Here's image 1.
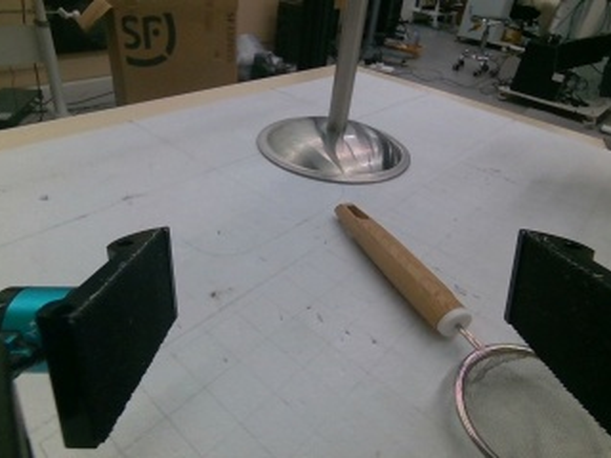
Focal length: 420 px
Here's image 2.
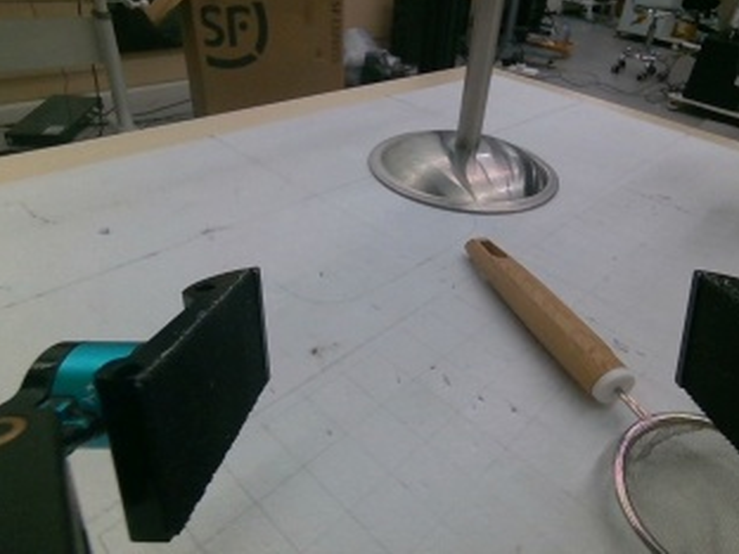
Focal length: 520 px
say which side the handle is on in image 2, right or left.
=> right
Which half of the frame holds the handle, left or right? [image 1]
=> right
